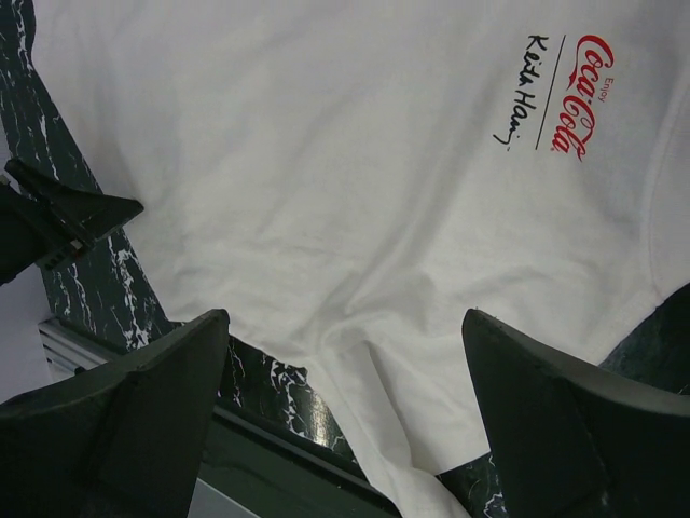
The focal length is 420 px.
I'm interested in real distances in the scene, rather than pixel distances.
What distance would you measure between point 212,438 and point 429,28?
514 mm

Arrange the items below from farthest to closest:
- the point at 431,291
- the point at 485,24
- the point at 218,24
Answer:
1. the point at 218,24
2. the point at 431,291
3. the point at 485,24

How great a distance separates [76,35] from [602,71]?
0.501 m

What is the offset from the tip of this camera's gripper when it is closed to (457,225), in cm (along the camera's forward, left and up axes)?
(14.2, -7.7, 4.6)

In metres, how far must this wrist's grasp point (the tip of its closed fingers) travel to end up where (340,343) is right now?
0.237

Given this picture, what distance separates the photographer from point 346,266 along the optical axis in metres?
0.351

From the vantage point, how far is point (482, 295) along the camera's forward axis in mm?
297

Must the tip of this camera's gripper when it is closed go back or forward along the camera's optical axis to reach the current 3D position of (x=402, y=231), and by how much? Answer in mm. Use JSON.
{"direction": "forward", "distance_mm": 165}

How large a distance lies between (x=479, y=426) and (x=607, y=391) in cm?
28.0

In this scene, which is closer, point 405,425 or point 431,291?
point 431,291

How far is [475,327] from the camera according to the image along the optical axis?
5.35 inches

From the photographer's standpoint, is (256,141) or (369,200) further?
(256,141)

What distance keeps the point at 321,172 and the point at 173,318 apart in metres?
0.292

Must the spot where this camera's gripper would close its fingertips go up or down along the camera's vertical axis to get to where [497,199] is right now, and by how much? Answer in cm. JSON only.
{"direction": "up", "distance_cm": 6.1}

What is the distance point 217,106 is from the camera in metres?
0.372

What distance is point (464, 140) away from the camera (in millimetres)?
272

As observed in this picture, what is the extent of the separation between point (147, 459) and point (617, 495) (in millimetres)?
89

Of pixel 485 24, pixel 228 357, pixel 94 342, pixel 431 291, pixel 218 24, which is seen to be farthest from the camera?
pixel 94 342

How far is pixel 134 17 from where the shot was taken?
0.393 metres

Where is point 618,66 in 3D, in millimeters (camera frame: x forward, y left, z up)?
(221, -142, 104)

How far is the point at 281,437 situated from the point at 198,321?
1.256ft

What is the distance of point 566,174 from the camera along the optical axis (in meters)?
0.248

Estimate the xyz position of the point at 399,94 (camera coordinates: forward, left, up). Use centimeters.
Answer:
(28.5, -3.4, 11.5)

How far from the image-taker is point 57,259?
0.403m

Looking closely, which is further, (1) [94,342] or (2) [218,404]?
(1) [94,342]

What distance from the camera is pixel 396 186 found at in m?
0.306

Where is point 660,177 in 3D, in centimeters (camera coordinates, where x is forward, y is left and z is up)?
(22.5, -16.8, 4.6)
